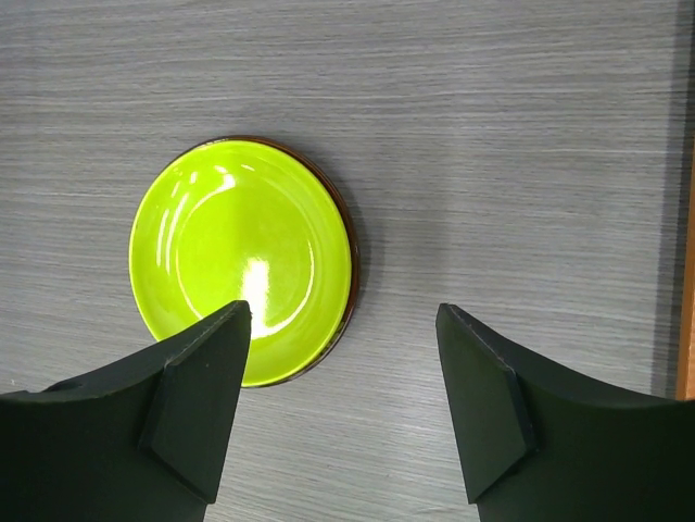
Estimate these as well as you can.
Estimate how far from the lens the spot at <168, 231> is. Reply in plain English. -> The depth is 0.274 meters.
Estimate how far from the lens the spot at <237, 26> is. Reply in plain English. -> The depth is 0.273 meters.
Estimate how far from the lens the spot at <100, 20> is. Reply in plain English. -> The depth is 0.297 meters.
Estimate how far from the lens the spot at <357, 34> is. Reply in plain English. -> The depth is 0.255 meters.
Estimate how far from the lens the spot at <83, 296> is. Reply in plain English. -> The depth is 0.320 meters.
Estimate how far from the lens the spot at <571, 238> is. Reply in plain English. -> The depth is 0.235 meters.
